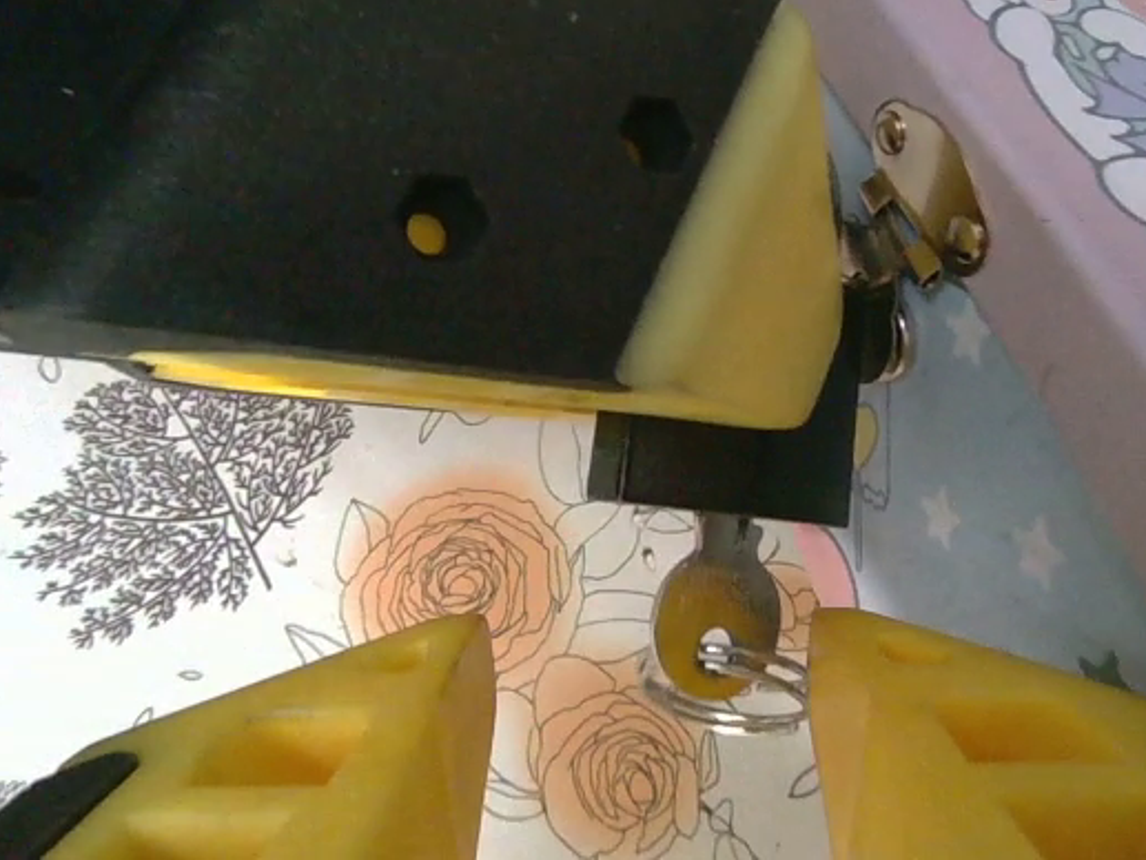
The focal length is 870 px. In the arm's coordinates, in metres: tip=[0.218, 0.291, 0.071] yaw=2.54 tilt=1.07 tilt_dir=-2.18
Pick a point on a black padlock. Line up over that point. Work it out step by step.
Black padlock: at (721, 462)
Spot straight below the gripper: (645, 757)
Error right in the image ~ 0.007 m
Error up in the image ~ 0.016 m
Image right, in the arm's axes = (cos(yaw), sin(yaw)) = (cos(2.54), sin(2.54)) = (-0.824, 0.566)
Image up, in the arm's axes = (-sin(yaw), cos(yaw)) = (-0.566, -0.824)
Move = error right * image right + error up * image up = 0.007 * (-0.824, 0.566) + 0.016 * (-0.566, -0.824) = (-0.015, -0.009) m
Goal = tip + move = (0.218, 0.291) + (-0.015, -0.009) = (0.203, 0.282) m
Distance to move = sqrt((-0.015)**2 + (-0.009)**2) = 0.017 m
Already lined up (within 0.02 m)? 0.017 < 0.02, so yes
